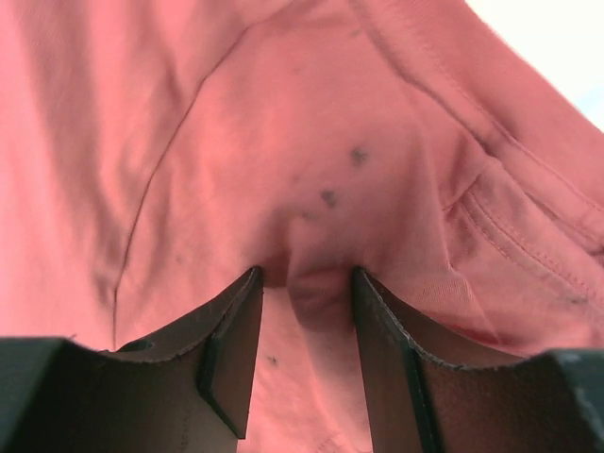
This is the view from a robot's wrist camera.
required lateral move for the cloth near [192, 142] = left
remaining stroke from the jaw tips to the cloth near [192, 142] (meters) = 0.031
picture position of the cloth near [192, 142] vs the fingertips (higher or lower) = higher
